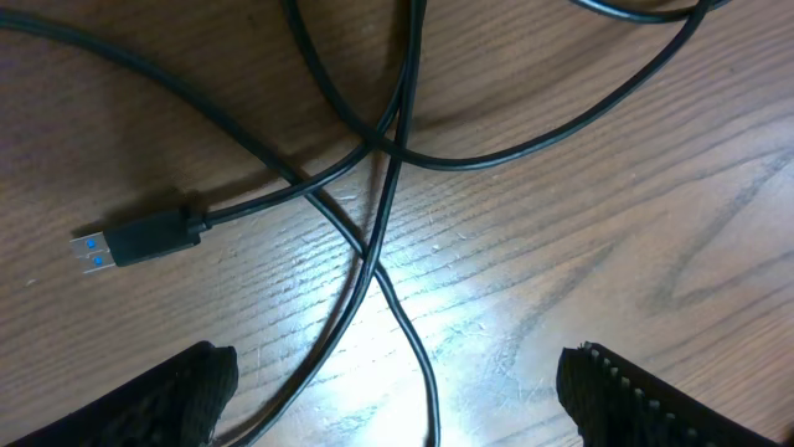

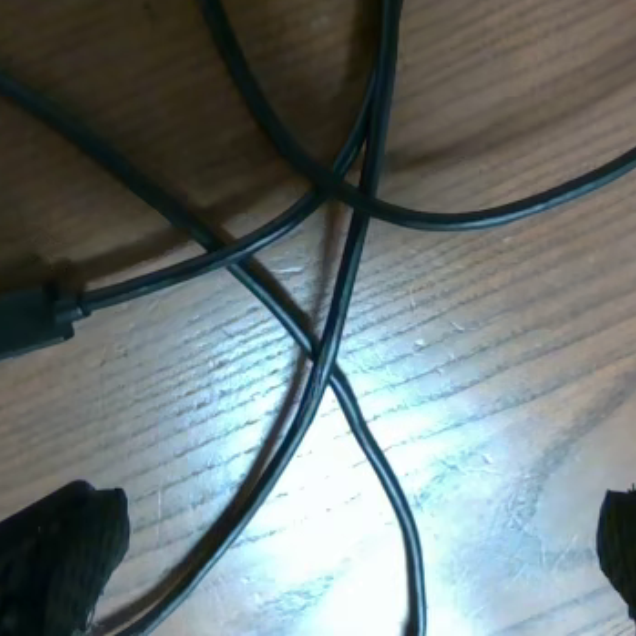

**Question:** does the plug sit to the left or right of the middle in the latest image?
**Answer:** Left

